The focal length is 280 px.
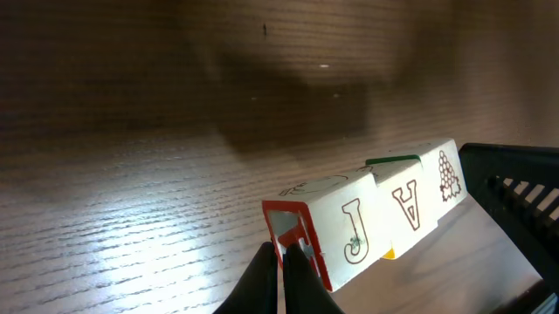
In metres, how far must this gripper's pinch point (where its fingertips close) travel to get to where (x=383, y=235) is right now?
0.037

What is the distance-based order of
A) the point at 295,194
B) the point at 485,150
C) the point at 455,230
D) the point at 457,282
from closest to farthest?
the point at 295,194 < the point at 485,150 < the point at 455,230 < the point at 457,282

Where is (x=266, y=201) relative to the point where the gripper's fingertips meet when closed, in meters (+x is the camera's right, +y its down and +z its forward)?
(-0.004, -0.018, 0.006)

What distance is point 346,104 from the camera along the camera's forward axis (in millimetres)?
164

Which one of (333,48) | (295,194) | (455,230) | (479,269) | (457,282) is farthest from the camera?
(479,269)

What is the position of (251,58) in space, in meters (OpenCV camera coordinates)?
(-0.013, -0.046, 0.130)

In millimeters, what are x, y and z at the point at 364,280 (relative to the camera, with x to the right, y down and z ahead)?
(63, 93, 214)

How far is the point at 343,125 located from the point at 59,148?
0.443 ft

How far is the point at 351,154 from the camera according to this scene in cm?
17.6

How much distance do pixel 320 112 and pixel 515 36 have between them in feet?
0.695

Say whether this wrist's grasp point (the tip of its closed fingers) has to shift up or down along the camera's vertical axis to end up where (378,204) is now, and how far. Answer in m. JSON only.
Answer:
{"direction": "up", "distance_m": 0.018}

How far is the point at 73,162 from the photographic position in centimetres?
10.6

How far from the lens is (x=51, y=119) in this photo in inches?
3.91

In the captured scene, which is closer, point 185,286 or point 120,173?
point 120,173

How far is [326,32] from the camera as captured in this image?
14.6 centimetres

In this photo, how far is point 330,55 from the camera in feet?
0.495

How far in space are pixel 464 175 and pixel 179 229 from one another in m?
0.137

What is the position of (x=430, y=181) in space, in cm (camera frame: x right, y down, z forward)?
(6.1, 1.0, 11.5)

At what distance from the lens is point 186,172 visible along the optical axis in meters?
0.128

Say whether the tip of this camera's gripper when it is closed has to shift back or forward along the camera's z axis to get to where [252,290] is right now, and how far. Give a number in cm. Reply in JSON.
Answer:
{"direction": "back", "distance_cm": 3.2}

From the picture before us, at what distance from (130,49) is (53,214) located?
0.069 meters

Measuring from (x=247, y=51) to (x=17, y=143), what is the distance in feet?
0.304

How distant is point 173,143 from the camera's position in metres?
0.122

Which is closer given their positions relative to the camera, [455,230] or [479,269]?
[455,230]

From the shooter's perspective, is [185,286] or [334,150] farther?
[334,150]

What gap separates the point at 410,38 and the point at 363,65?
0.043 m

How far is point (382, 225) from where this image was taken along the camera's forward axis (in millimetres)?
97
